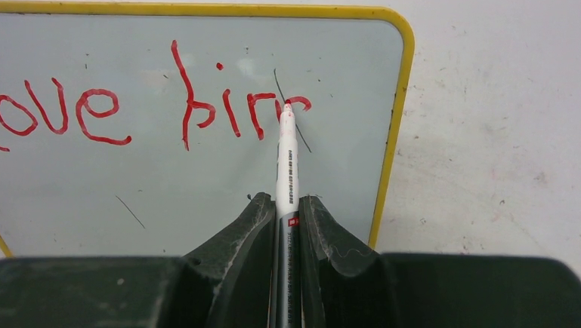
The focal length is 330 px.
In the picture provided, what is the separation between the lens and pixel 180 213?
238mm

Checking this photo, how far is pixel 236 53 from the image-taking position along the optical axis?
0.171 metres

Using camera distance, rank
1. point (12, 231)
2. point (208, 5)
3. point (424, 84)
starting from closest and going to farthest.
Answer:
point (208, 5)
point (12, 231)
point (424, 84)

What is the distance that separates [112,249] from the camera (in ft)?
0.862

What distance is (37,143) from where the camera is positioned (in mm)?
213

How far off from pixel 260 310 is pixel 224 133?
13.4 cm

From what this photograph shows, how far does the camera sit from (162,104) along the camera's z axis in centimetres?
19.2

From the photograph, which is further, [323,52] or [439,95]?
[439,95]

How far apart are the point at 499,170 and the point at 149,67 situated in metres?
0.340

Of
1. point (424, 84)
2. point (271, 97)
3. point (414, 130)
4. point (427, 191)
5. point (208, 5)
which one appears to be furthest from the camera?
point (424, 84)

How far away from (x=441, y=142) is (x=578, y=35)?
275 mm

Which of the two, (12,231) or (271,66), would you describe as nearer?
(271,66)

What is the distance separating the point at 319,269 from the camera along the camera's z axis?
2.65 inches

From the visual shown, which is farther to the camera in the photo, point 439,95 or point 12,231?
point 439,95

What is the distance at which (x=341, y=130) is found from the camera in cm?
18.8

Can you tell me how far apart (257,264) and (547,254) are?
332 millimetres

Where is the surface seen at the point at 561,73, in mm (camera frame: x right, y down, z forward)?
(336, -112, 397)

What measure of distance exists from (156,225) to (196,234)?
31mm

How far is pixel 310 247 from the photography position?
0.087 meters

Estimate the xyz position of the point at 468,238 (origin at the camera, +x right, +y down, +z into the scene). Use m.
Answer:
(0.167, 0.070, 0.306)

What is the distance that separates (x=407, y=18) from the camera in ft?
1.478

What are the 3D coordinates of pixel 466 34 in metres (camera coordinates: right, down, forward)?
(0.237, -0.175, 0.434)

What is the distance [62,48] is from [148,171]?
8.6 cm
